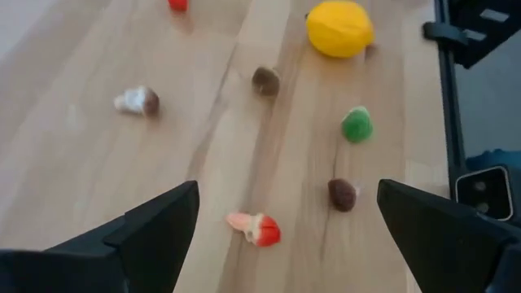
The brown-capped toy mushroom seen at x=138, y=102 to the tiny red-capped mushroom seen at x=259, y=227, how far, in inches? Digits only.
5.4
